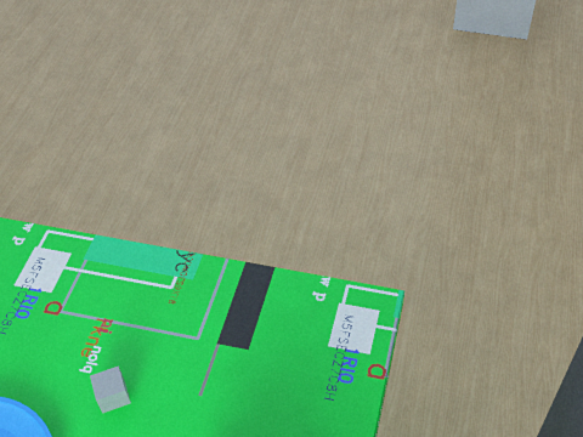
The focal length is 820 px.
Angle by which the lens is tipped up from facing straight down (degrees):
38 deg
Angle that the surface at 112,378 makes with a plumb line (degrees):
90 deg
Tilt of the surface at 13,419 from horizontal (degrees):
23 deg
